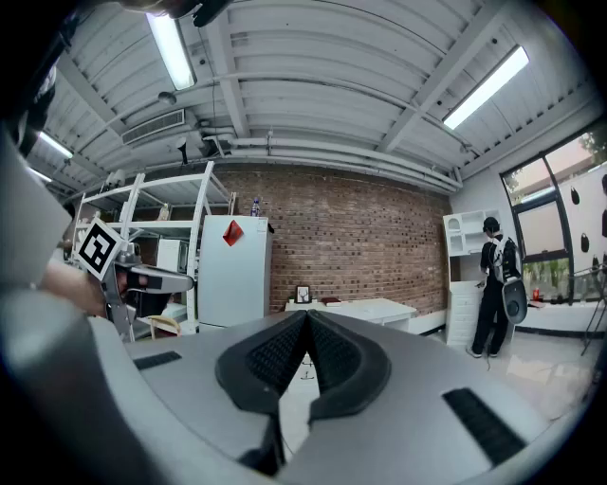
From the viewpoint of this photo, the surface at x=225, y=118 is 137 centimetres away.
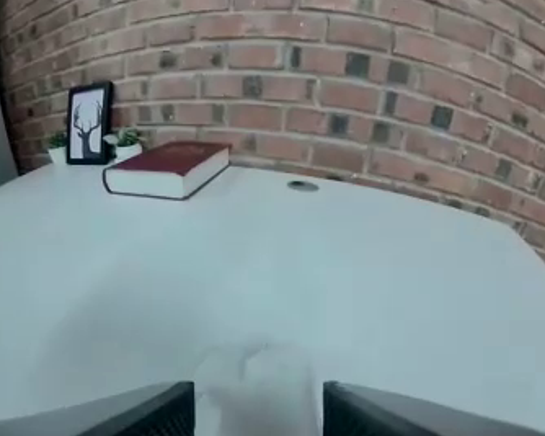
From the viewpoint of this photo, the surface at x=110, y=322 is 16 centimetres away.
